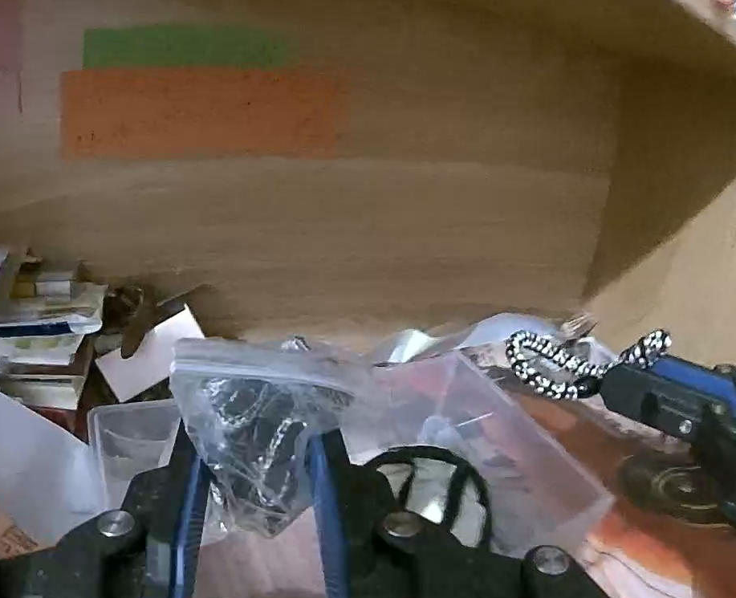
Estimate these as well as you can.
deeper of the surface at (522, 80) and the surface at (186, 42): surface at (522, 80)
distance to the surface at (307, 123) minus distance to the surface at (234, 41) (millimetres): 48
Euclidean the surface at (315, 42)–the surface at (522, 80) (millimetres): 193
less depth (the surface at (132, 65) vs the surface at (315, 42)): surface at (132, 65)
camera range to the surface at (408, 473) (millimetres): 288
